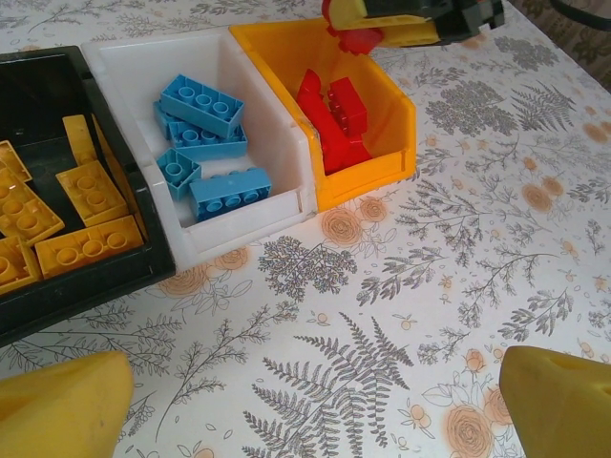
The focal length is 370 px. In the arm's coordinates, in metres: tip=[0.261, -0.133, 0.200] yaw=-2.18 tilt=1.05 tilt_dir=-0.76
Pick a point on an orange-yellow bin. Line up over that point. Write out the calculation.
Orange-yellow bin: at (283, 50)
Going straight down, the gripper lands at: (246, 431)
Offset right in the picture ≈ 0.001 m
Offset up in the picture ≈ 0.323 m
Picture right, in the arm's axes = (cos(yaw), sin(yaw)) = (cos(-2.18), sin(-2.18)) = (-0.572, -0.820)
Picture up, in the arm's axes = (-sin(yaw), cos(yaw)) = (0.820, -0.572)
Move = offset right · picture right + offset up · picture up = 0.001 · (-0.572, -0.820) + 0.323 · (0.820, -0.572) = (0.264, -0.186) m
Goal = tip + move = (0.261, -0.133) + (0.264, -0.186) = (0.525, -0.319) m
Length of the move = √(0.264² + (-0.186)²) = 0.323 m
Lined up before the move (within 0.02 m)? 0.323 ≥ 0.02, so no
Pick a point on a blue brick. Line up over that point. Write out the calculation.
Blue brick: at (187, 99)
Going straight down, the gripper lands at: (246, 431)
Offset right in the picture ≈ -0.076 m
Offset up in the picture ≈ 0.241 m
Picture right, in the arm's axes = (cos(yaw), sin(yaw)) = (cos(-2.18), sin(-2.18)) = (-0.572, -0.820)
Picture up, in the arm's axes = (-sin(yaw), cos(yaw)) = (0.820, -0.572)
Move = offset right · picture right + offset up · picture up = -0.076 · (-0.572, -0.820) + 0.241 · (0.820, -0.572) = (0.241, -0.076) m
Goal = tip + move = (0.261, -0.133) + (0.241, -0.076) = (0.502, -0.209) m
Length of the move = √(0.241² + (-0.076)²) = 0.253 m
Lined up before the move (within 0.02 m)? 0.253 ≥ 0.02, so no
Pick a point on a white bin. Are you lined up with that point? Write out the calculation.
White bin: at (132, 71)
Going straight down, the gripper lands at: (246, 431)
Offset right in the picture ≈ -0.121 m
Offset up in the picture ≈ 0.252 m
Picture right, in the arm's axes = (cos(yaw), sin(yaw)) = (cos(-2.18), sin(-2.18)) = (-0.572, -0.820)
Picture up, in the arm's axes = (-sin(yaw), cos(yaw)) = (0.820, -0.572)
Move = offset right · picture right + offset up · picture up = -0.121 · (-0.572, -0.820) + 0.252 · (0.820, -0.572) = (0.276, -0.045) m
Goal = tip + move = (0.261, -0.133) + (0.276, -0.045) = (0.537, -0.178) m
Length of the move = √(0.276² + (-0.045)²) = 0.280 m
Lined up (within 0.02 m)? 0.280 ≥ 0.02, so no
